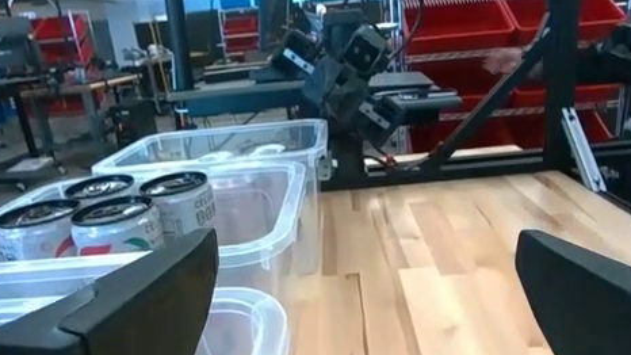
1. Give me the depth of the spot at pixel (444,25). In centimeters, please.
I'd estimate 267 centimeters.
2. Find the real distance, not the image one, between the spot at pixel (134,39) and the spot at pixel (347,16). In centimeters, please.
approx 476 centimeters
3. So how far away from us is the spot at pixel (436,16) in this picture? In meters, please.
Roughly 2.68 meters from the viewpoint.
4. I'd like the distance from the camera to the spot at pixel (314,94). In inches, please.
I'd estimate 22 inches.
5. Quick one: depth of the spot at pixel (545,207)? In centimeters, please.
The spot at pixel (545,207) sits about 60 centimeters away.
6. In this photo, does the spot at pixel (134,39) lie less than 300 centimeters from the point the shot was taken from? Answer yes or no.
no
